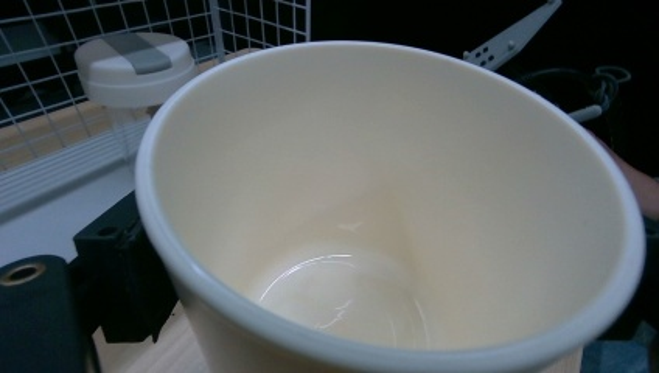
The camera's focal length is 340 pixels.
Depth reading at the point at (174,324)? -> From the lens, the point at (174,324) is about 224 mm away.
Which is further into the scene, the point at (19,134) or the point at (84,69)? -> Comparing the point at (84,69) and the point at (19,134), the more distant object is the point at (19,134).
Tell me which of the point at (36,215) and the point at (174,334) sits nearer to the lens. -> Between the point at (36,215) and the point at (174,334), the one closer to the camera is the point at (174,334).
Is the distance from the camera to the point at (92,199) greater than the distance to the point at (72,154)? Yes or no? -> No.
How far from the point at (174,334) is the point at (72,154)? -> As the crow flies, the point at (72,154) to the point at (174,334) is 233 mm.
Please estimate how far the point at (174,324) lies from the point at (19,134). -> The actual distance between the point at (174,324) and the point at (19,134) is close to 316 mm.
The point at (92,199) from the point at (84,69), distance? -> As the crow flies, the point at (92,199) to the point at (84,69) is 115 mm.
